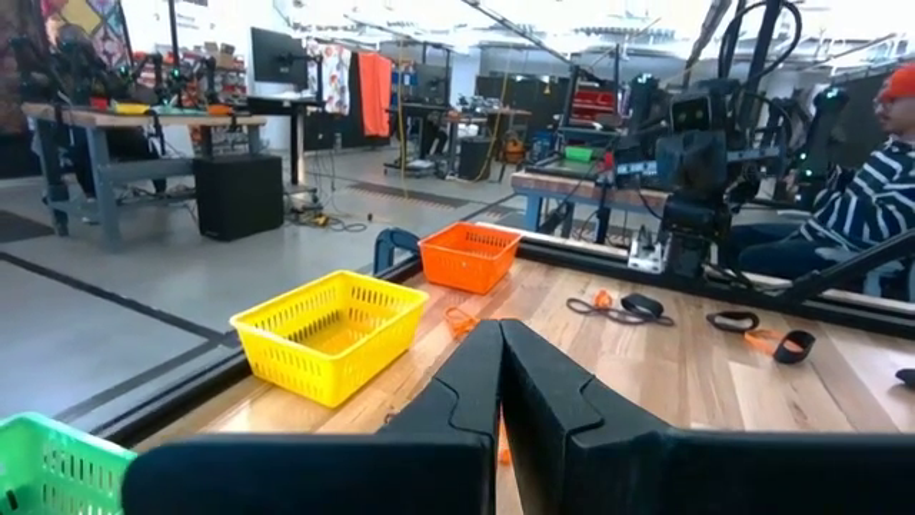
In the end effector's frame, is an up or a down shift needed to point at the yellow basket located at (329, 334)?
down
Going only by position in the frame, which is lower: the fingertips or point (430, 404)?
Point (430, 404)
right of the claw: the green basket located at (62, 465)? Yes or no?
No
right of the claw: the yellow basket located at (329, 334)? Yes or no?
No
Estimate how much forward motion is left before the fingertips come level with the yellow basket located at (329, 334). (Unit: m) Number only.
0.331
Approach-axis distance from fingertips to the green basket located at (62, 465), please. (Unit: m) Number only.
0.099
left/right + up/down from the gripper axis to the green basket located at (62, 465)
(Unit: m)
left 0.227; down 0.134
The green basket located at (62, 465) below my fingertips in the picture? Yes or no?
Yes
